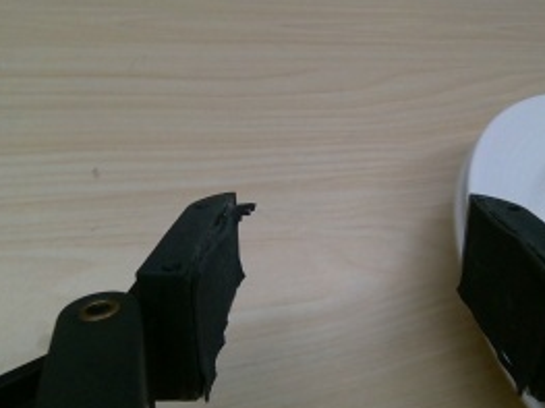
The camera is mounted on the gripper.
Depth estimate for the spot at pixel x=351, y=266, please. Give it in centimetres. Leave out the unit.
18.2

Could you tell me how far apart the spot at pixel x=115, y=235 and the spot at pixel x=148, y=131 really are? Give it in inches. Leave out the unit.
2.4

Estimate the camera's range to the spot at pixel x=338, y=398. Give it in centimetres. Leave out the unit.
14.8

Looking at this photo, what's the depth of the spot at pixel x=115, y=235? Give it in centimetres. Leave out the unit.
18.0

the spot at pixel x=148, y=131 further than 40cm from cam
No.

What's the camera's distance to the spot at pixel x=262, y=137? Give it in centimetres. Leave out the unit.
22.5

